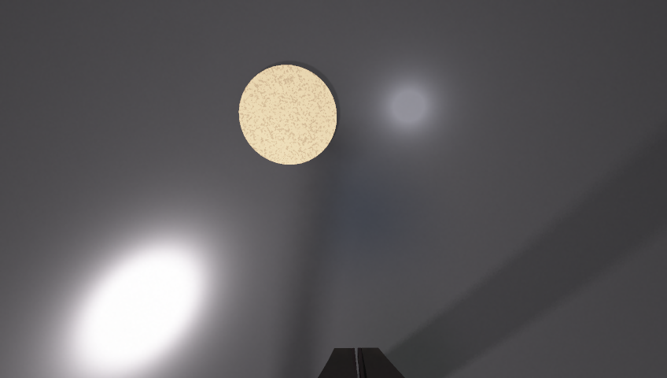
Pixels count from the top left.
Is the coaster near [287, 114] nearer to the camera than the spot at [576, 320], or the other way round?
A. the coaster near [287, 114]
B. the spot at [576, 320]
A
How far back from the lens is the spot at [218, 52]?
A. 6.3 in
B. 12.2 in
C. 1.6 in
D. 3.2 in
B
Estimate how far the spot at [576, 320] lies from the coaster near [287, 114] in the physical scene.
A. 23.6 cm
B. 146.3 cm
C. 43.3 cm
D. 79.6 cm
C
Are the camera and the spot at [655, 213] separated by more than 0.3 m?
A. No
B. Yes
B
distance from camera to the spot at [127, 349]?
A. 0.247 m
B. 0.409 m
B
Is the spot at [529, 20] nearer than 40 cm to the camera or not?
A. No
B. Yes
B
